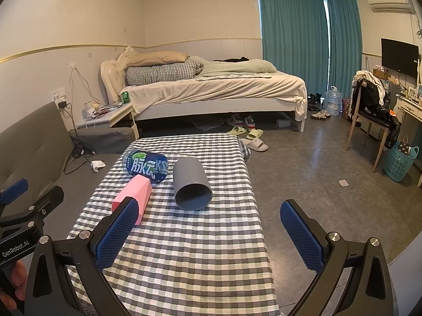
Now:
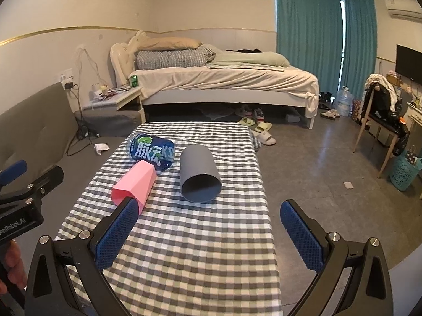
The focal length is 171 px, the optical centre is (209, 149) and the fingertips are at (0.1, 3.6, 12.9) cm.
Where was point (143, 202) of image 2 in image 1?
[141, 213]
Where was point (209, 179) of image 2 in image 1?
[200, 188]
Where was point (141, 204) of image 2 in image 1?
[140, 215]
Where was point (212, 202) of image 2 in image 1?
[205, 208]
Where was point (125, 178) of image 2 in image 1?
[123, 192]
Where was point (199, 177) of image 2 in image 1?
[191, 187]
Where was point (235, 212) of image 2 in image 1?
[227, 216]
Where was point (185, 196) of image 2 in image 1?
[179, 205]
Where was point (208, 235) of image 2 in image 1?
[202, 239]
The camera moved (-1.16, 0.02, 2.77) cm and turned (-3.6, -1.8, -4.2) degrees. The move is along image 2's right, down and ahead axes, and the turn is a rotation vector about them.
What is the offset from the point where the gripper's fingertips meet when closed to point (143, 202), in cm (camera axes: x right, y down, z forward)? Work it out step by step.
Same point in image 1: (141, 213)
Lens distortion: too large to triangulate
Depth ≈ 25.9 cm
Right of the camera ≈ -11.0 cm
Down from the camera ≈ 8.8 cm
From the fingertips = (right, down, depth) - fingertips = (-11.0, 8.8, 25.9) - (0.1, 3.6, 12.9) = (-11.1, 5.2, 13.0) cm
If I closed now, would that point be between the fingertips? no
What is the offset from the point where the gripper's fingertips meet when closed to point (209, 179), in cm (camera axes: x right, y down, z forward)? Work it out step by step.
Same point in image 1: (200, 188)
Lens distortion: small
With the camera's turn undone = (200, 188) rotated by (3.6, 1.8, 4.2) degrees = (203, 176)
Shift in x = 203 - 209 = -6 px, too small to triangulate
Depth ≈ 31.5 cm
Right of the camera = (x - centre x) · depth / focal length = (209 - 209) · 31.5 / 171 = 0.0 cm
Down from the camera = (y - centre y) · depth / focal length = (179 - 149) · 31.5 / 171 = 5.5 cm
From the fingertips = (right, down, depth) - fingertips = (0.0, 5.5, 31.5) - (0.1, 3.6, 12.9) = (-0.1, 1.9, 18.6) cm
If I closed now, would that point be between the fingertips? no
